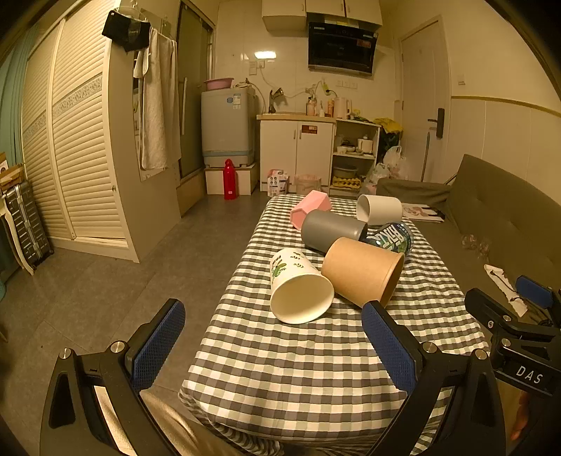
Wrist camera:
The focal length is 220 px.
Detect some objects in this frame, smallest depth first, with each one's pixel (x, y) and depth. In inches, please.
- brown paper cup: [362, 273]; 8.7 in
- white paper cup: [300, 294]; 8.8 in
- gray cup: [320, 229]; 13.2 in
- white paper cup: [373, 210]; 16.5 in
- pink cup: [315, 199]; 17.1 in
- white towel: [161, 148]; 43.4 in
- gray washing machine: [228, 118]; 67.0 in
- red bottle: [229, 173]; 73.8 in

